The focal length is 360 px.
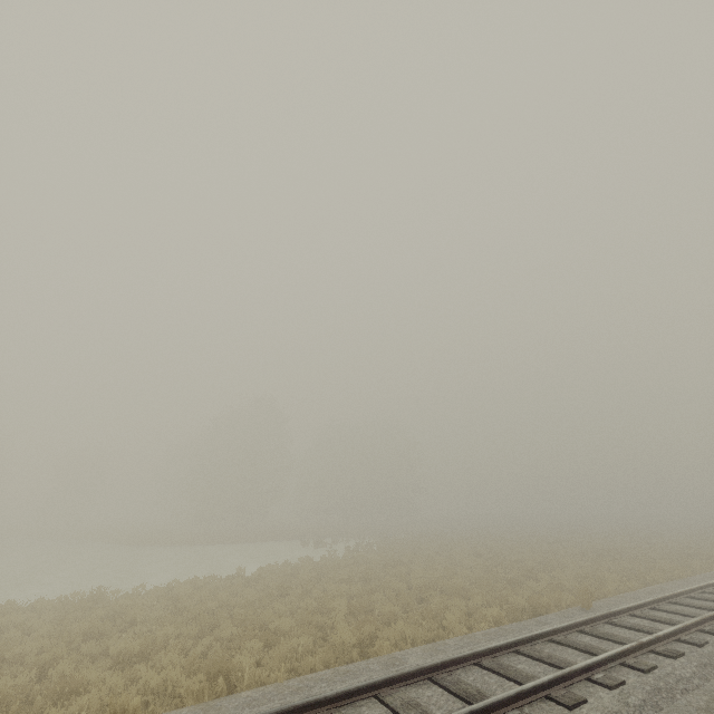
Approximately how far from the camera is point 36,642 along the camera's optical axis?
9539mm

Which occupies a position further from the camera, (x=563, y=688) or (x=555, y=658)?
(x=555, y=658)

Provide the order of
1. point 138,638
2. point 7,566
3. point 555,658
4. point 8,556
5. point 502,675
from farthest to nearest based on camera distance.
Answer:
point 8,556
point 7,566
point 138,638
point 555,658
point 502,675

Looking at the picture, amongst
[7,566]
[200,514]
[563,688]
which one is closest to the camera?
[563,688]

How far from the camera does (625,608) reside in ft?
33.2

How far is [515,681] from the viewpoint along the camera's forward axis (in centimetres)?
655

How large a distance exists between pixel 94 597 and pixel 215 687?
1068 centimetres

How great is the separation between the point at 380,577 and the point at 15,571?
2664 cm

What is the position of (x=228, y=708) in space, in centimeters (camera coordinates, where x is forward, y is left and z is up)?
(619, 223, -610)

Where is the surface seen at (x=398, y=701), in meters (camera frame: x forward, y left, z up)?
(5.94, -0.70, -5.73)

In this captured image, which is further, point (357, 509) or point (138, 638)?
point (357, 509)

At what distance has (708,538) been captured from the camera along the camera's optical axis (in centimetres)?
2906

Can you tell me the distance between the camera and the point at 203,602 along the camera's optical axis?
13344 millimetres

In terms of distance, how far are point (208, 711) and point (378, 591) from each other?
946 cm

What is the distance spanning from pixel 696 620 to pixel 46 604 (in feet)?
65.8

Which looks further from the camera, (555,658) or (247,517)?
(247,517)

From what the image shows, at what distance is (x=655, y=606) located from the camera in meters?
10.8

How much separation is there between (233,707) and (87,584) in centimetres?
2118

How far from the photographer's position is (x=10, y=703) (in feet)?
21.9

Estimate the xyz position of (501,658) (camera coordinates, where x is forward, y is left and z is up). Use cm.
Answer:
(760, -308, -643)
